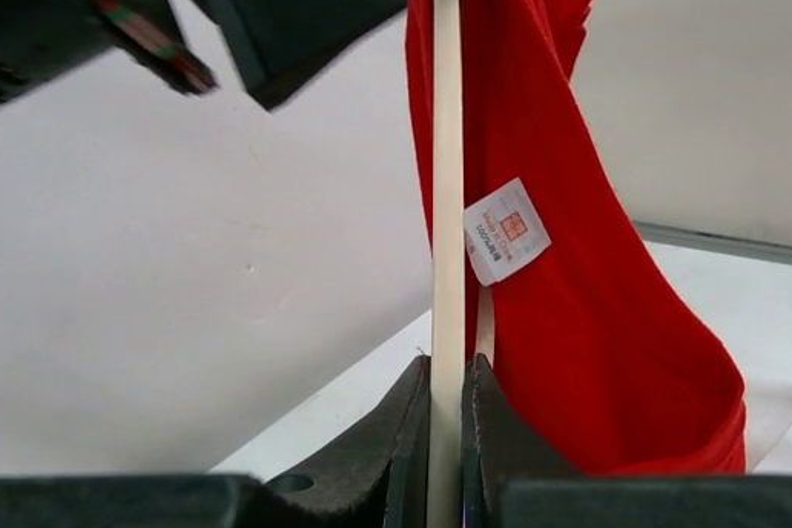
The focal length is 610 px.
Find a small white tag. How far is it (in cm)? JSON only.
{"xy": [505, 231], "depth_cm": 19.3}
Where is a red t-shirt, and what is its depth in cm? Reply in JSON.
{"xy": [608, 364], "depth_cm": 20.6}
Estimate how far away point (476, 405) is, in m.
0.11
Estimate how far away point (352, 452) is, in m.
0.09
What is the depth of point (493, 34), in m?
0.18
